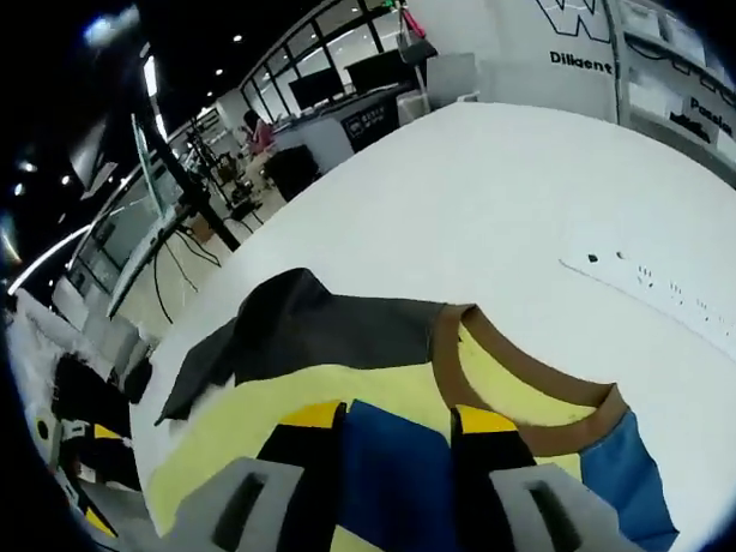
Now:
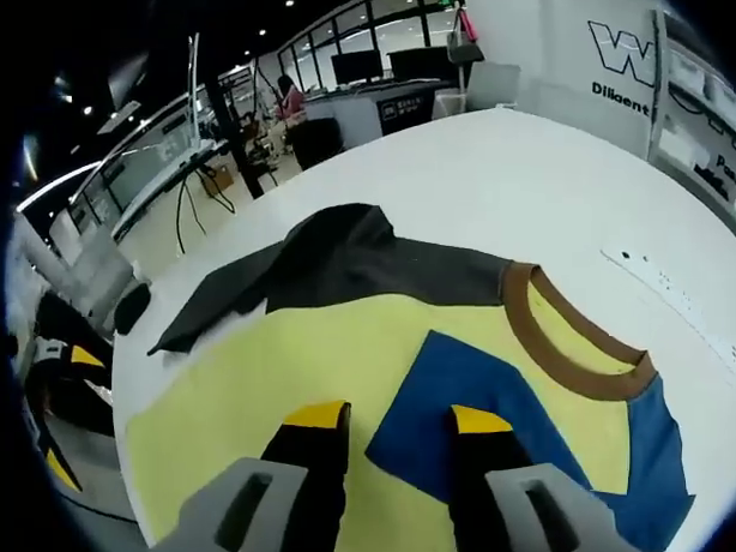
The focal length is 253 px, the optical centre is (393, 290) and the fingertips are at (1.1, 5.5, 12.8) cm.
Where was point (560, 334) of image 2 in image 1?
[495, 386]
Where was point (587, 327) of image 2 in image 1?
[532, 369]
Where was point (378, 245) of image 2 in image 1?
[317, 306]
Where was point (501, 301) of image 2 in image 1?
[429, 358]
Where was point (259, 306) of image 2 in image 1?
[230, 379]
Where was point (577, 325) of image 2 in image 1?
[518, 371]
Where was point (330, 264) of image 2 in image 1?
[275, 335]
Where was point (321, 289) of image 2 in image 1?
[270, 361]
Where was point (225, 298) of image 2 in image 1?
[204, 373]
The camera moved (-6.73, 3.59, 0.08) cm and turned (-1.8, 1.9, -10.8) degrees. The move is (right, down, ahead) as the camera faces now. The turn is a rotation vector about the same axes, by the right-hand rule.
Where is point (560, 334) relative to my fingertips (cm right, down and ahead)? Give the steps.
Same point in image 1: (495, 386)
Lens distortion: too large to triangulate
Estimated depth ≈ 14.5 cm
Right of the camera ≈ 11.5 cm
Down from the camera ≈ 3.0 cm
From the fingertips = (right, down, depth) - fingertips = (11.5, 3.0, 14.5) - (1.1, 5.5, 12.8) = (10.4, -2.5, 1.7) cm
Would the fingertips close on that exact spot? no
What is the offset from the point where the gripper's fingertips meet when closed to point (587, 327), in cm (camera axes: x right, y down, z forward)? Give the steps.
Same point in image 1: (532, 369)
Lens distortion: too large to triangulate
Estimated depth ≈ 14.4 cm
Right of the camera ≈ 14.3 cm
Down from the camera ≈ 2.6 cm
From the fingertips = (right, down, depth) - fingertips = (14.3, 2.6, 14.4) - (1.1, 5.5, 12.8) = (13.2, -2.9, 1.6) cm
Would the fingertips close on that exact spot? no
